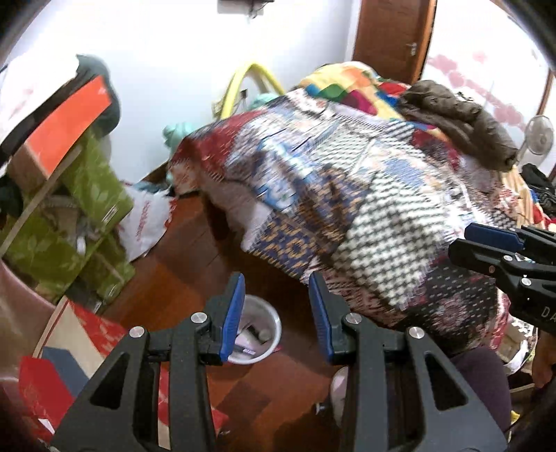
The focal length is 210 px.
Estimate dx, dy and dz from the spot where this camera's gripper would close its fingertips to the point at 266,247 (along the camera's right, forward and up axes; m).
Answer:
(-0.024, 0.310, -0.015)

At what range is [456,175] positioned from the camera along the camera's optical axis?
18.79 inches

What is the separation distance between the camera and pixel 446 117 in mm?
525

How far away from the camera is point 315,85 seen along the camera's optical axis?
766mm

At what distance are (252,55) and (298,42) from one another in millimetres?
604

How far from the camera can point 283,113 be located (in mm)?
548

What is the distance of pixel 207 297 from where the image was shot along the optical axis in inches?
28.08

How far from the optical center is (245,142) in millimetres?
433

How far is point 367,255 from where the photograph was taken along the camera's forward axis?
387mm

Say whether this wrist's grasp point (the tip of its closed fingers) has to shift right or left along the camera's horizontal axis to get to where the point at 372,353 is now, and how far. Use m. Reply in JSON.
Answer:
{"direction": "right", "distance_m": 0.032}

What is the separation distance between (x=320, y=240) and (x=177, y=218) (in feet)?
2.430

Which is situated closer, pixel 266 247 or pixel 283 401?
pixel 266 247

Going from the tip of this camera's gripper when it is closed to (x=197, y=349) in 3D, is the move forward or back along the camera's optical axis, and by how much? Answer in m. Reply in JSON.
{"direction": "back", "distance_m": 0.068}

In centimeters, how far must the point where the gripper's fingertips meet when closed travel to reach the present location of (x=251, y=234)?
30.0

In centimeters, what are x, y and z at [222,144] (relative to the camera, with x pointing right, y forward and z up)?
(-12.7, 45.4, 18.2)

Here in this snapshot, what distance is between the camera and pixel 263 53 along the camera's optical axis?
1147 millimetres

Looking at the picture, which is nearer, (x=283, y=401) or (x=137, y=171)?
(x=283, y=401)

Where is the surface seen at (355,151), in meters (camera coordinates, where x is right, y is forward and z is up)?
(0.199, 0.499, 0.186)

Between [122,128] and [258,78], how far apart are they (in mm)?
1005

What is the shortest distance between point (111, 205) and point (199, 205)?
0.526 metres

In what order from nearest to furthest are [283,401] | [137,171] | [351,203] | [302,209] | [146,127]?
[351,203], [302,209], [283,401], [146,127], [137,171]

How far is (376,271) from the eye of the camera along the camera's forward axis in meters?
0.382

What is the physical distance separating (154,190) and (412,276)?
1071 millimetres

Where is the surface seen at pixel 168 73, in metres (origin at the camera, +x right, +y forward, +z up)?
(-0.535, 0.748, 0.731)

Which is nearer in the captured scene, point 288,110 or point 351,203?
point 351,203

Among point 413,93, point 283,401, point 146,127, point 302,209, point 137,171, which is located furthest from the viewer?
point 137,171

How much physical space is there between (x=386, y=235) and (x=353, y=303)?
16.4 cm
